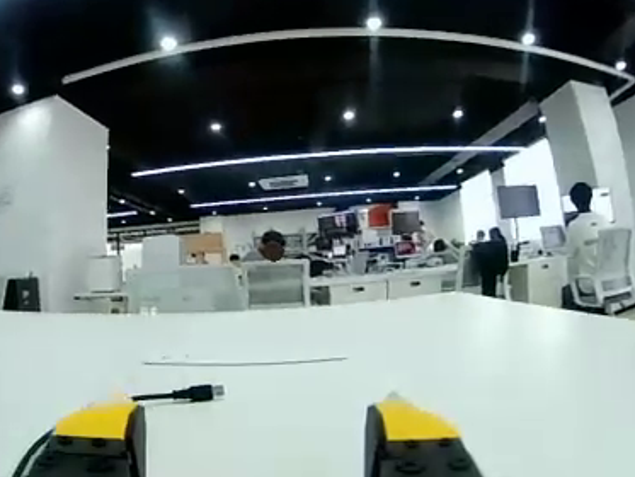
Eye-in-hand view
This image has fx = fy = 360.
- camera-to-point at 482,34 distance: 2.9 m.
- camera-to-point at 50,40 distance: 2.1 m.
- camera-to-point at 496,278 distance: 2.2 m.
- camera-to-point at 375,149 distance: 5.3 m.
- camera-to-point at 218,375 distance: 0.4 m.
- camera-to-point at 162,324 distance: 0.8 m.
